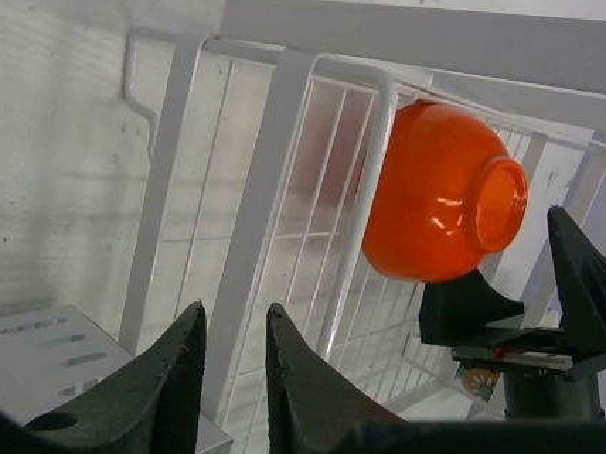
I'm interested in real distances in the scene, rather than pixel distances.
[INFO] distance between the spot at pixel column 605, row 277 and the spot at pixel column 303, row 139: 19.0 centimetres.
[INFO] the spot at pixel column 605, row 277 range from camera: 32.3 centimetres.
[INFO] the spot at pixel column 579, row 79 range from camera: 11.6 centimetres.
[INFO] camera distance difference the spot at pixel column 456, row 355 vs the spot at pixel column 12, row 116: 17.1 centimetres.
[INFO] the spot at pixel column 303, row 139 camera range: 33.9 centimetres.
